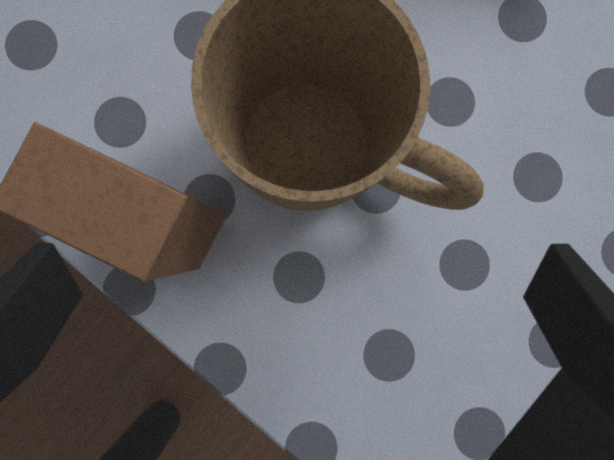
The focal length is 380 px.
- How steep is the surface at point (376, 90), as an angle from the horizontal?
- 86°.
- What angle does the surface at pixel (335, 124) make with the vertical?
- 90°.
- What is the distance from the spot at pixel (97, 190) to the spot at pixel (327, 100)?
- 0.11 m.
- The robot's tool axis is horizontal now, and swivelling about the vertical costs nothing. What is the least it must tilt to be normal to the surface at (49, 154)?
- 90°.
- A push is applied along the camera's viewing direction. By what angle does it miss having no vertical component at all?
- 87°.
